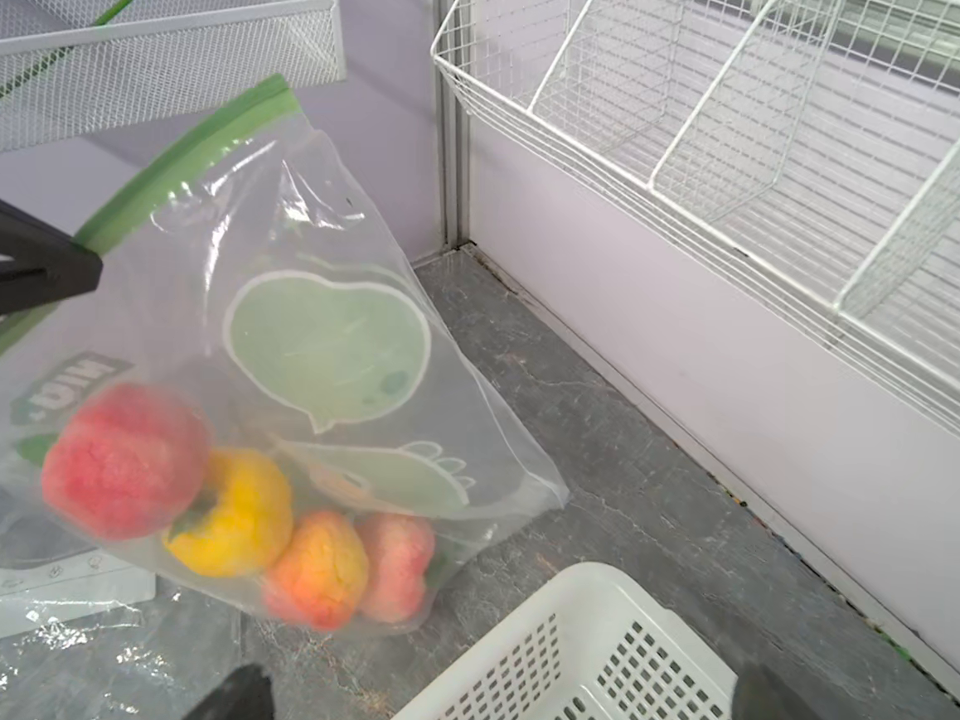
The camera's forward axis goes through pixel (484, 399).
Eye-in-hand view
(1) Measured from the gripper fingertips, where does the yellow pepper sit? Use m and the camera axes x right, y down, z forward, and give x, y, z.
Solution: -0.141, 0.013, 0.203
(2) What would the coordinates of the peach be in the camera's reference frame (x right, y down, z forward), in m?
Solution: -0.170, 0.033, 0.254
